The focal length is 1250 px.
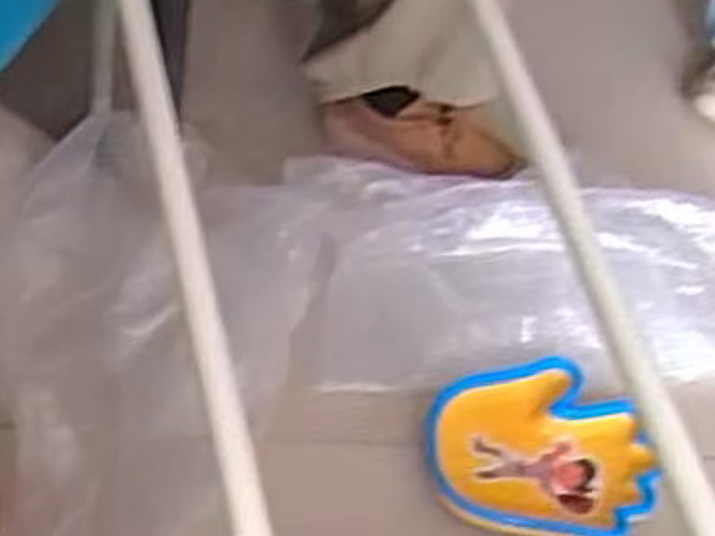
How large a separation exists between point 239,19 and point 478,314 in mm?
488

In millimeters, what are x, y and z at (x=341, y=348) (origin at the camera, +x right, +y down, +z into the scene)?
(-14, 68, 1056)

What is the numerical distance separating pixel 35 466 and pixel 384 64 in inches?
19.12

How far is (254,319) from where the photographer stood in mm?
1038

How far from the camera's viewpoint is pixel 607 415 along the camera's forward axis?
3.448ft

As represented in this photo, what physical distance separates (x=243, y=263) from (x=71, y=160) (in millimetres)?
169

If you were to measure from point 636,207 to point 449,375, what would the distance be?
257mm

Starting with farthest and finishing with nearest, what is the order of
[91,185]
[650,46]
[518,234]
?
[650,46] > [518,234] > [91,185]

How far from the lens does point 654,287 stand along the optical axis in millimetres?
1131

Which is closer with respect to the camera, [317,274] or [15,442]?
[15,442]

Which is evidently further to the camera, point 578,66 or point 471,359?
point 578,66

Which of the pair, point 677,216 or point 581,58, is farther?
point 581,58

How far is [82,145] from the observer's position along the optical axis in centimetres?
104.3

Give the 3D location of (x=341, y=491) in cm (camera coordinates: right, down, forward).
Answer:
(-1.3, 17.6, 97.9)

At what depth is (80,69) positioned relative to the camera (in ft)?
3.850

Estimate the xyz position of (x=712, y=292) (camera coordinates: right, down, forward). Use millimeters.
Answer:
(313, 22, 1141)

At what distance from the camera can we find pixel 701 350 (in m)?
1.103

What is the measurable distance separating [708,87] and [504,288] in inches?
16.57

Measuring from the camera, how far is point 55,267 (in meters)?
0.978

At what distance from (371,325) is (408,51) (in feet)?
0.803

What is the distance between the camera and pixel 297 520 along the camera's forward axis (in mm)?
957

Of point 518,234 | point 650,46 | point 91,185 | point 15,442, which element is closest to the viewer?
point 15,442

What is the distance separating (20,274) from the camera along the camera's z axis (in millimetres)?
965
